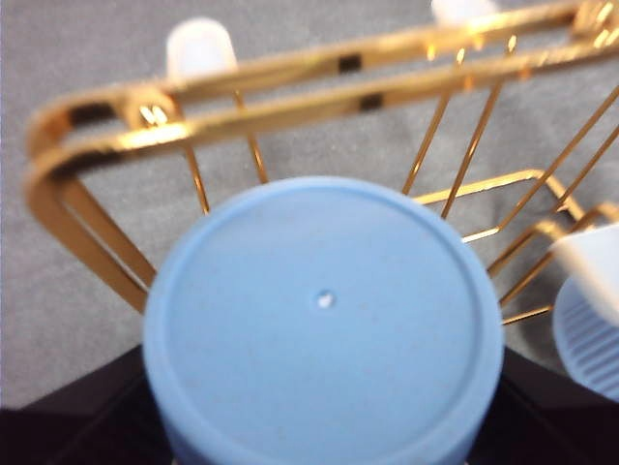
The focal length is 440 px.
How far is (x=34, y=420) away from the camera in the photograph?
76 mm

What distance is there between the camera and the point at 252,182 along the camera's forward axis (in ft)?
0.925

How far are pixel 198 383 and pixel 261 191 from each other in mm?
45

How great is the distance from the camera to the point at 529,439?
0.096m

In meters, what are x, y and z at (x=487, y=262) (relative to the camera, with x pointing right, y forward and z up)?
(0.098, 0.253, -0.017)

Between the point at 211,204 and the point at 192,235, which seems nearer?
the point at 192,235

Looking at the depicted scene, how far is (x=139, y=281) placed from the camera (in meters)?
0.129

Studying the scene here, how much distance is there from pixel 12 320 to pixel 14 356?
2.1 cm

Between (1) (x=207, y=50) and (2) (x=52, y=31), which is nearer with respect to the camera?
(1) (x=207, y=50)

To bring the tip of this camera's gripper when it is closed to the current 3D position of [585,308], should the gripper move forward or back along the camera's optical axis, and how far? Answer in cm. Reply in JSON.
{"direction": "forward", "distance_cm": 4.6}

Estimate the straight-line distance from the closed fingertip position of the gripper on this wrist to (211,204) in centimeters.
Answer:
16.3

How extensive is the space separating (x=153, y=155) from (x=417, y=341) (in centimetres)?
6.0

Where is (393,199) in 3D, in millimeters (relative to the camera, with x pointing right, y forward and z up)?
(18, 101, 8)

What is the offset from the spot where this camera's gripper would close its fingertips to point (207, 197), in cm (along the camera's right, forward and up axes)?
(-6.9, 14.5, 5.0)

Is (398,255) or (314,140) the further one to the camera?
(314,140)

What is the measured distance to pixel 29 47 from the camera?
0.347m

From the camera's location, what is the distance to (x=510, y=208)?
271 millimetres

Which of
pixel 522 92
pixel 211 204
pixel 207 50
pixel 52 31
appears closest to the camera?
pixel 207 50

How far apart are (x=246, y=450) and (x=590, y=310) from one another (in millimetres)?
161

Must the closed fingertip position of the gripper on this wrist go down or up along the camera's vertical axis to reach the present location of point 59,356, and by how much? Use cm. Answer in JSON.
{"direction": "down", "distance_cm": 3.7}

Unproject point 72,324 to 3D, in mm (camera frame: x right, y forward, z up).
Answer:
(-132, 238, -49)

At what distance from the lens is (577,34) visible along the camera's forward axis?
92 mm

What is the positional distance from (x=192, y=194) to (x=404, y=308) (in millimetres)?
220

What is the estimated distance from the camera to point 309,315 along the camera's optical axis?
0.083 m

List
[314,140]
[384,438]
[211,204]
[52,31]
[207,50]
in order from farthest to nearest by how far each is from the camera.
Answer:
[52,31] > [314,140] > [211,204] > [207,50] > [384,438]

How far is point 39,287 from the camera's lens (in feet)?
0.815

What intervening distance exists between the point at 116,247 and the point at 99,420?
0.129 feet
